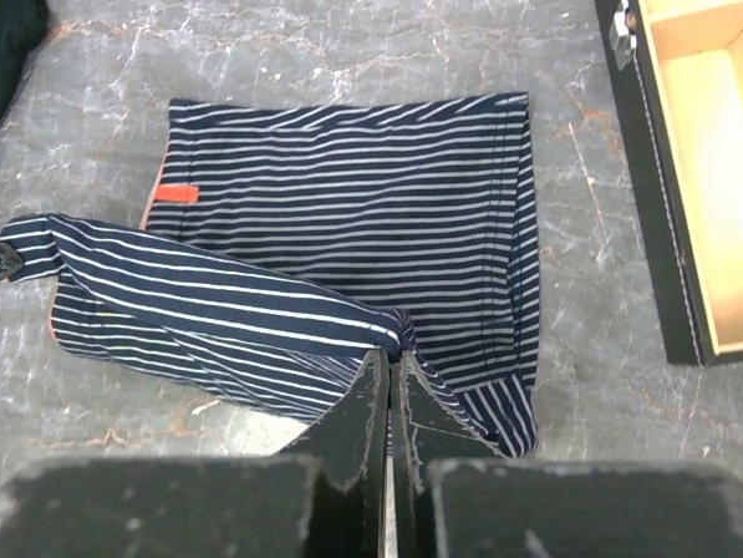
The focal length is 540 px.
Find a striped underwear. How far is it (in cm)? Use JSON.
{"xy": [335, 242], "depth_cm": 31.7}
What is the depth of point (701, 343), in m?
0.24
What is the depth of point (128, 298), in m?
0.23
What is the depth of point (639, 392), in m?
0.29
